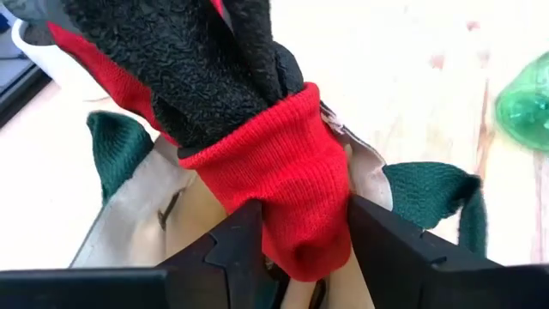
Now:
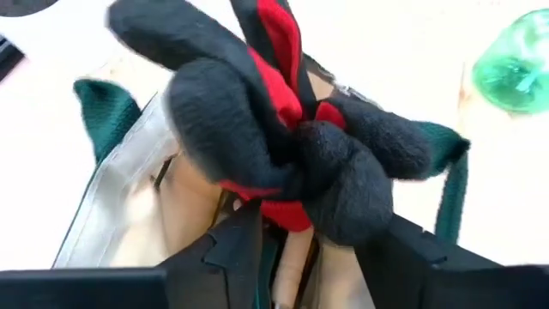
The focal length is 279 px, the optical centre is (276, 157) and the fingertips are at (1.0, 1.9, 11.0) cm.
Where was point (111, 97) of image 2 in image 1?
[123, 128]
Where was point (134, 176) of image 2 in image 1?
[142, 211]
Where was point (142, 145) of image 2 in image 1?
[152, 178]
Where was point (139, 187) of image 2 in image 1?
[146, 223]
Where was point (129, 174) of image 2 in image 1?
[137, 209]
